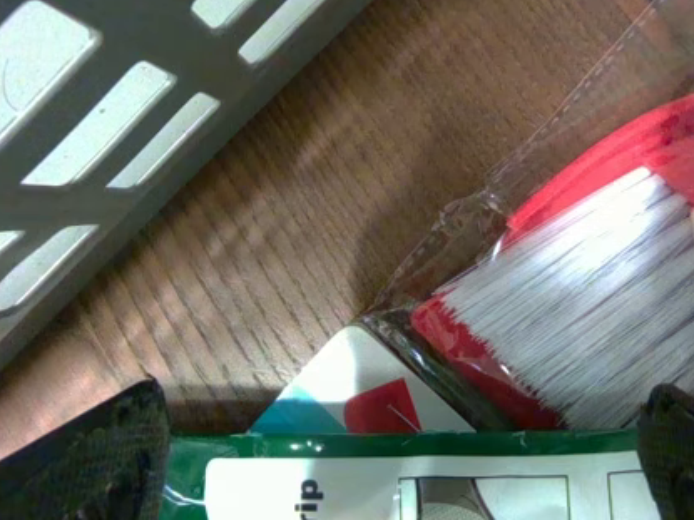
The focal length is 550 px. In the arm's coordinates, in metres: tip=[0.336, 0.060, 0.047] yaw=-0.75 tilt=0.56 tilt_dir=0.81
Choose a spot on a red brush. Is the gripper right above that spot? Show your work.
Red brush: pixel (561, 325)
Going straight down, the gripper lands at: (400, 362)
Gap right in the image ~ 0.041 m
Gap up in the image ~ 0.011 m
Image right, in the arm's axes = (cos(yaw), sin(yaw)) = (cos(-0.75), sin(-0.75)) = (0.732, -0.682)
Image up, in the arm's axes = (-sin(yaw), cos(yaw)) = (0.682, 0.732)
Move = gap right * image right + gap up * image up = 0.041 * (0.732, -0.682) + 0.011 * (0.682, 0.732) = (0.038, -0.020) m
New position = tip + move = (0.336, 0.060) + (0.038, -0.020) = (0.374, 0.040) m
Distance to move = sqrt(0.038**2 + (-0.020)**2) = 0.043 m
Lined up (within 0.02 m)? 0.043 >= 0.02, so no
